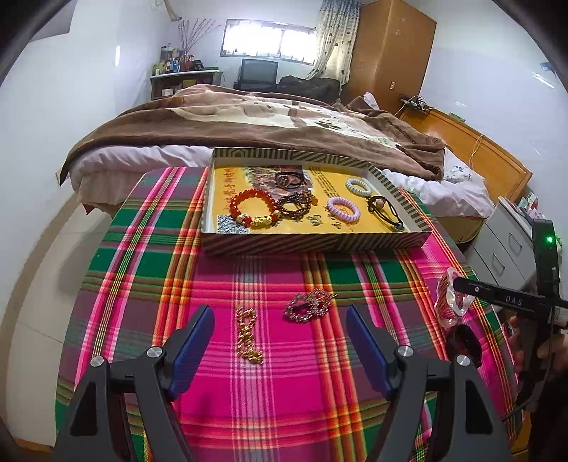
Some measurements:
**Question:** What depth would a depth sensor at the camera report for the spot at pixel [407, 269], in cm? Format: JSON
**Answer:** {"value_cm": 26.1}

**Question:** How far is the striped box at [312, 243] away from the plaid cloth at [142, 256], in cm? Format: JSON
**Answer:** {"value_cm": 19.1}

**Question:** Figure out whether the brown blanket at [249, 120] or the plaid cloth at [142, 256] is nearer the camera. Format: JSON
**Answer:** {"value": "plaid cloth"}

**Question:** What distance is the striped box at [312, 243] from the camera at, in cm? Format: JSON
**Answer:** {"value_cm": 23.7}

